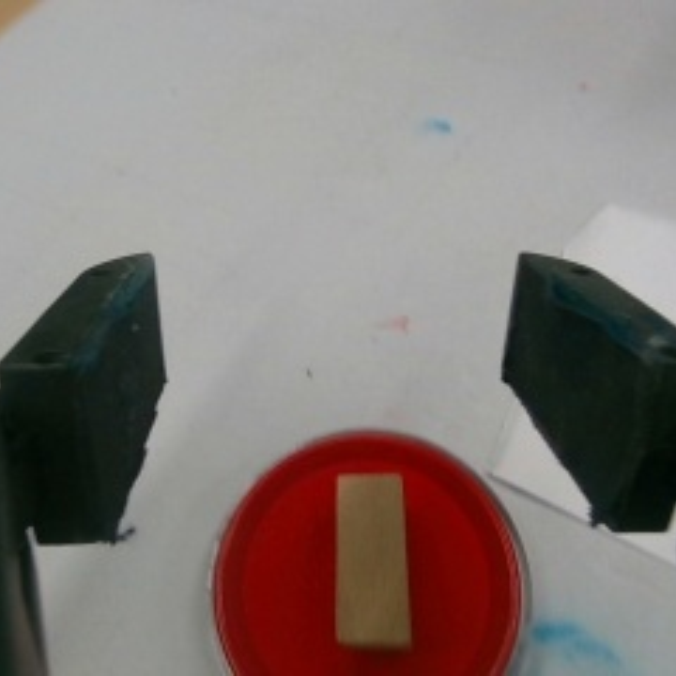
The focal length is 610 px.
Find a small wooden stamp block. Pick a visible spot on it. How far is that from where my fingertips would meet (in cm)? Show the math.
Where the fingertips would meet: at (331, 311), depth ≈ 10.8 cm
Small wooden stamp block: at (373, 559), depth ≈ 13.1 cm
Ahead = object depth − fingertip depth = 13.1 − 10.8 = 2.3 cm
Right of the fingertips ≈ 1.0 cm
Down from the fingertips ≈ 5.2 cm
Straight-line distance = √(ahead² + right² + down²) = √(2.3² + 1.0² + 5.2²) = 5.8 cm
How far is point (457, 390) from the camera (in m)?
0.188
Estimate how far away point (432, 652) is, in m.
0.141
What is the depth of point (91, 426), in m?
0.078
